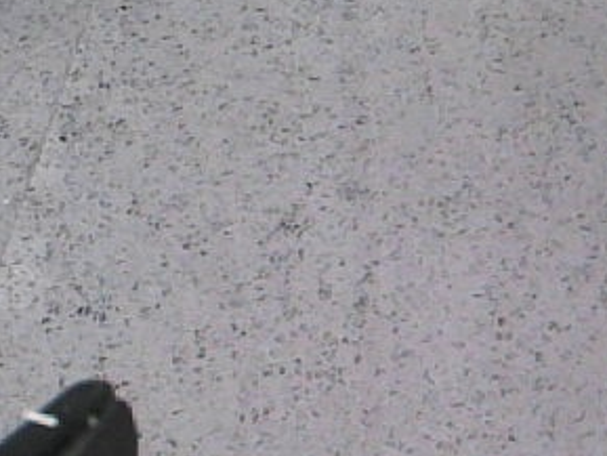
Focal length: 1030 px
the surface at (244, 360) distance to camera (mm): 300
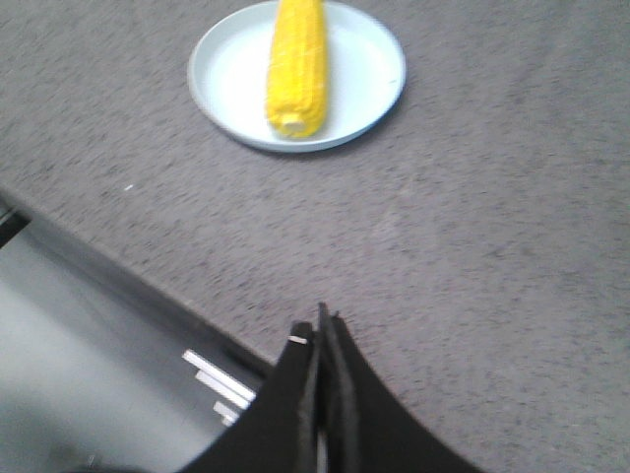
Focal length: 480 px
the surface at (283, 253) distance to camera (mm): 344
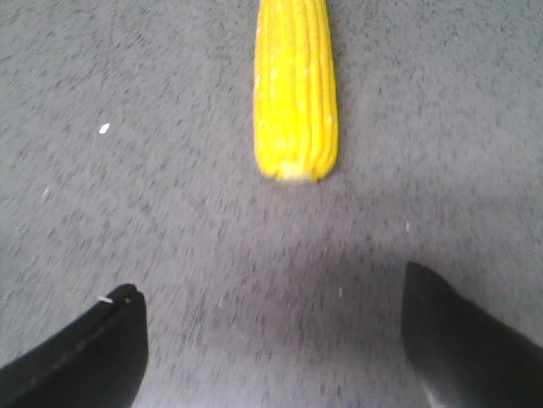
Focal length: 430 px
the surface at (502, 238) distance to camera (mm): 267
